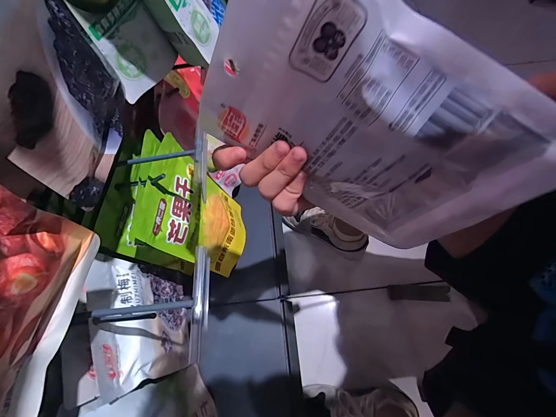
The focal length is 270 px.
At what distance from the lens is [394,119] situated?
154 millimetres

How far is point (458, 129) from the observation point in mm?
150

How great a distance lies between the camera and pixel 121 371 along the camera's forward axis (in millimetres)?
306

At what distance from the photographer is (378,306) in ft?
2.268

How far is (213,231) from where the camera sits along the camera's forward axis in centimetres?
45.2

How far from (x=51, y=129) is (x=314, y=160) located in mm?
184

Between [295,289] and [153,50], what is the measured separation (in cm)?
61.4

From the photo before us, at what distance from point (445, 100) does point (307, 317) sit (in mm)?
660

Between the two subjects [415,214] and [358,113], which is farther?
[415,214]

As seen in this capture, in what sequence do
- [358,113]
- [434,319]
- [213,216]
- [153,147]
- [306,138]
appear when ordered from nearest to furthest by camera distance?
[358,113]
[306,138]
[153,147]
[213,216]
[434,319]

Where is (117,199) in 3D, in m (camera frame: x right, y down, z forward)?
(-0.209, -0.012, 0.354)

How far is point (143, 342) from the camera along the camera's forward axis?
13.14 inches

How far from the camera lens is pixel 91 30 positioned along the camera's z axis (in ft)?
0.862

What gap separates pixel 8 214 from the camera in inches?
6.02

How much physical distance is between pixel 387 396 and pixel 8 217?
0.670 meters

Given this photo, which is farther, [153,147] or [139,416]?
[153,147]

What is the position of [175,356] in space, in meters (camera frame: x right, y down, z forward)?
(-0.151, 0.218, 0.401)

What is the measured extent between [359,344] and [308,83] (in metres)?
0.694

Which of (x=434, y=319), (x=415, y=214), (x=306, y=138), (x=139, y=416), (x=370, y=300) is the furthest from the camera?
(x=370, y=300)

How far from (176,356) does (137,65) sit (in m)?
0.393

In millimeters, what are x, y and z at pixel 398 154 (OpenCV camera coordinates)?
(75, -33, 169)

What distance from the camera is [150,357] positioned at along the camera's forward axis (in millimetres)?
339

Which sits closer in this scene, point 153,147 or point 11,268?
point 11,268
